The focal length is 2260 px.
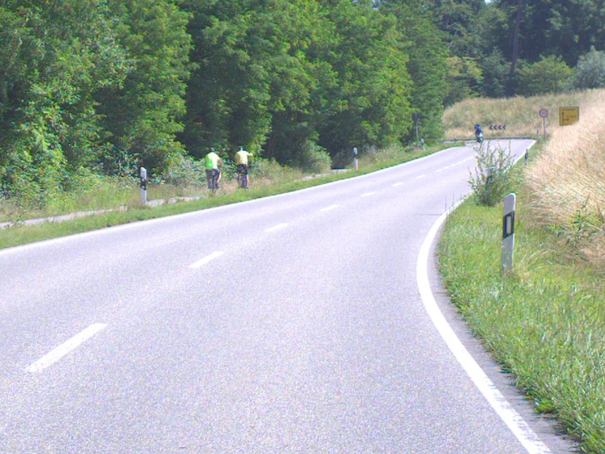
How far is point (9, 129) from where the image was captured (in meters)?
59.9

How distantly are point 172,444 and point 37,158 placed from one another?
5004 cm

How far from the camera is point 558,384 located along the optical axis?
1371 centimetres

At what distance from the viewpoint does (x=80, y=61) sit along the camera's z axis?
57.3m

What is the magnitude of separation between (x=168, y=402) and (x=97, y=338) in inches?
170

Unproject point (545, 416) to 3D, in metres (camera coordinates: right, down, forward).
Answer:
(1.40, 1.08, 13.11)

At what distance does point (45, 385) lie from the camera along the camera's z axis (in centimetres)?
1426

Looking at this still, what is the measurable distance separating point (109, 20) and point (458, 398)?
186 ft

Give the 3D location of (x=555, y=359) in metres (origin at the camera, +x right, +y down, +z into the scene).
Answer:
(1.61, 0.84, 14.45)

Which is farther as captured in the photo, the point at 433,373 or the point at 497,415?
the point at 433,373

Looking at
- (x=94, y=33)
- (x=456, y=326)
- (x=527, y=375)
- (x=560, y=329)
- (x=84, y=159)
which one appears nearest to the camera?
(x=527, y=375)

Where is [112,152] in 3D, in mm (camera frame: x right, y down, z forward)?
(-6013, -2322, 71343)

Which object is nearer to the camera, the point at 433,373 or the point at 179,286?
the point at 433,373

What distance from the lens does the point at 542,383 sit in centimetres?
1426

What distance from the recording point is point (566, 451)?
11.6 metres

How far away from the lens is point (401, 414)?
42.8 feet

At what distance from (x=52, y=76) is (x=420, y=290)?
37.9 meters

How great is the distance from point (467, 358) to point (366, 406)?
315cm

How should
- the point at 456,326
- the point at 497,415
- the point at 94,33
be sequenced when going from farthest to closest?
the point at 94,33
the point at 456,326
the point at 497,415

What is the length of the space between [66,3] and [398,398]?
44.6 metres

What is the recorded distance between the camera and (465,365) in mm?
16017

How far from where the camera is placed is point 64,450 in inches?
443

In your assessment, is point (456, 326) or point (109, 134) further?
point (109, 134)
